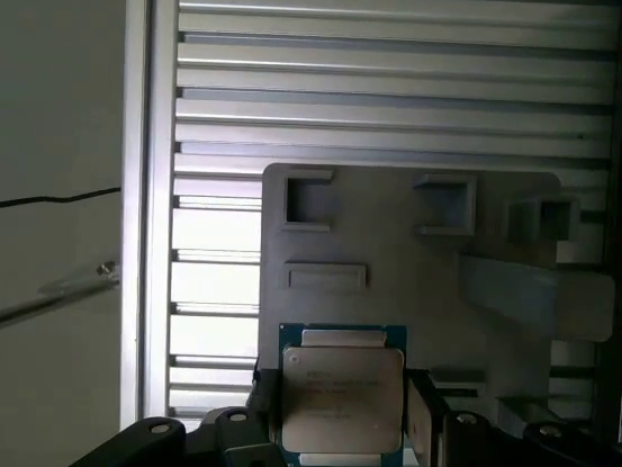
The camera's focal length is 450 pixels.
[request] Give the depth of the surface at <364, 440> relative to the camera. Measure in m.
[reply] 0.153 m.
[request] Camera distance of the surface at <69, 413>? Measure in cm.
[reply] 117.3 cm.
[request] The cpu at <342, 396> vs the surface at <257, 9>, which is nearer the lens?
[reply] The cpu at <342, 396>.
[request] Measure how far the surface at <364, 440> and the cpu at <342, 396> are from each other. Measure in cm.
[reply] 1.8 cm.
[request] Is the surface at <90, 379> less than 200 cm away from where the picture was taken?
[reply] Yes.
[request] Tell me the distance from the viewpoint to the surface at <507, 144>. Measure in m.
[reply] 0.331 m.
